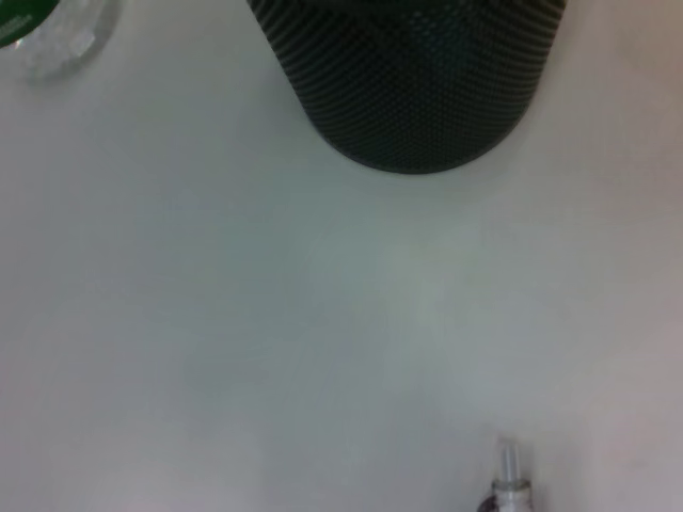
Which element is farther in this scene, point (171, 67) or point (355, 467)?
point (171, 67)

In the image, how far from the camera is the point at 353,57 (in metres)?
0.127

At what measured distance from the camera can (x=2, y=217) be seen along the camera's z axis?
214 mm

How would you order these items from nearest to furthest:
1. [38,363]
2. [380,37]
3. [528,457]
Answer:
[380,37] < [528,457] < [38,363]

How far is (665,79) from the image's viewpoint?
0.190 metres

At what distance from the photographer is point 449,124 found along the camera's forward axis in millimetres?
162

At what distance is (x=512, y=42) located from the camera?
134 millimetres

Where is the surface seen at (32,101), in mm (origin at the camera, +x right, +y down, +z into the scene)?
(-106, -52, 219)

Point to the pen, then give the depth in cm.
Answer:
(507, 474), 17.9 cm

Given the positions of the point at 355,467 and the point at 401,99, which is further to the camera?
the point at 355,467

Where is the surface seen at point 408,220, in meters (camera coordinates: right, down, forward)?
(0.018, -0.011, 0.194)

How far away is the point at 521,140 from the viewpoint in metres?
0.194

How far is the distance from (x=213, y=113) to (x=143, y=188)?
3.3 cm

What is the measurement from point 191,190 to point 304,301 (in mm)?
52

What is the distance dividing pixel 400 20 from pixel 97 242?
135 mm

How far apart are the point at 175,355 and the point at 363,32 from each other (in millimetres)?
121

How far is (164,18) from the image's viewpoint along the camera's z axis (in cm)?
21.7

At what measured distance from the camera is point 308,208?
0.199m
